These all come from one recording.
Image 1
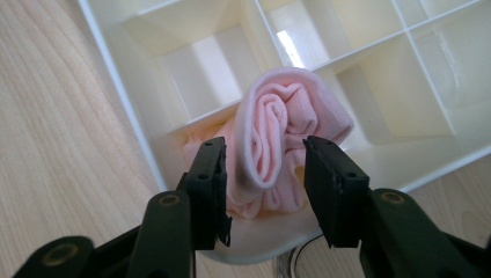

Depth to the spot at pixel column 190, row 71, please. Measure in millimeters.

167

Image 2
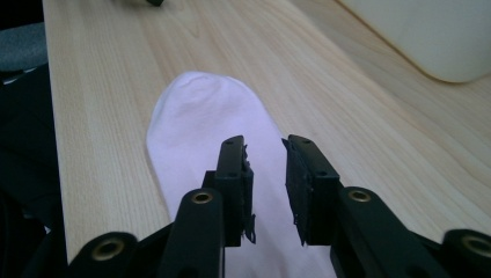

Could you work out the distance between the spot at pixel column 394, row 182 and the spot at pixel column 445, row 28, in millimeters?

114

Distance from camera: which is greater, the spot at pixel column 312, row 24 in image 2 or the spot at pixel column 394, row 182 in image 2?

spot at pixel column 312, row 24 in image 2

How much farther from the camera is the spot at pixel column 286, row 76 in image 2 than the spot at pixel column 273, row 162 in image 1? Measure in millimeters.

101

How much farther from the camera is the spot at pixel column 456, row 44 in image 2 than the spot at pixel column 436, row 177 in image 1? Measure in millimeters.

77

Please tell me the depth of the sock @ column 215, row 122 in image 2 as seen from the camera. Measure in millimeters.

175

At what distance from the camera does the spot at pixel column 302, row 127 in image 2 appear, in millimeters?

173

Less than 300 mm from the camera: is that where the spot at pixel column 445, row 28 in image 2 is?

Yes

